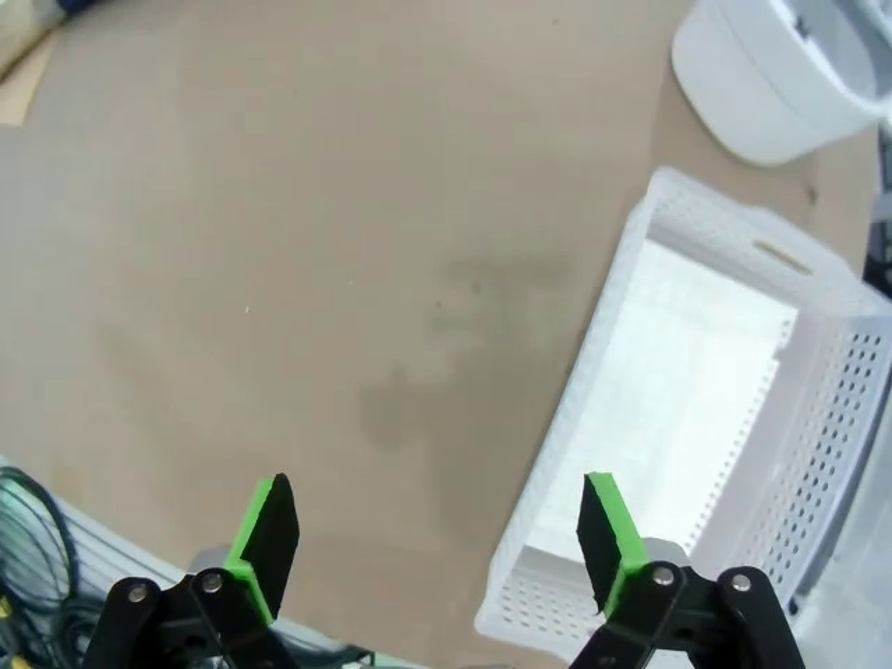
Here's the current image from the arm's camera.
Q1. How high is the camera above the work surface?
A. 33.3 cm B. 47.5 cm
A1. A. 33.3 cm

